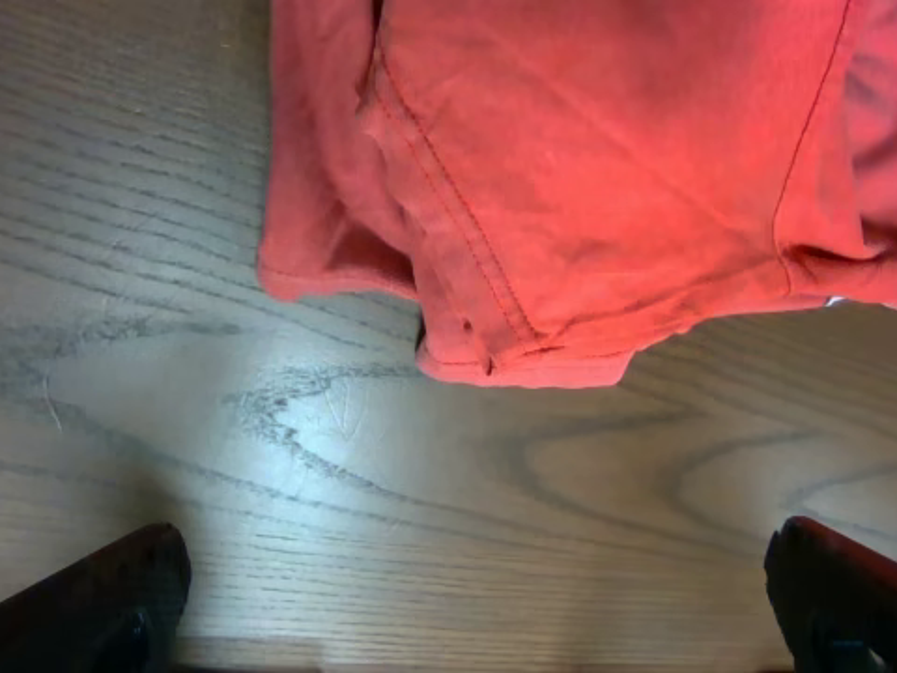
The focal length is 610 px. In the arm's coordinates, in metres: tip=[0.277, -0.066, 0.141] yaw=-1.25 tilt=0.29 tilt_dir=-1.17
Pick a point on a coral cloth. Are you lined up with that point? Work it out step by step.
Coral cloth: pixel (597, 171)
Going straight down, the gripper lands at: (370, 279)
Gap right in the image ≈ 0.071 m
Gap up in the image ≈ 0.037 m
Image right, in the arm's axes = (cos(yaw), sin(yaw)) = (cos(-1.25), sin(-1.25)) = (0.315, -0.949)
Image up, in the arm's axes = (-sin(yaw), cos(yaw)) = (0.949, 0.315)
Move = gap right × image right + gap up × image up = 0.071 × (0.315, -0.949) + 0.037 × (0.949, 0.315) = (0.057, -0.056) m
New position = tip + move = (0.277, -0.066) + (0.057, -0.056) = (0.334, -0.122) m
Length of the move = √(0.057² + (-0.056)²) = 0.080 m
Lined up (within 0.02 m)? 0.080 ≥ 0.02, so no
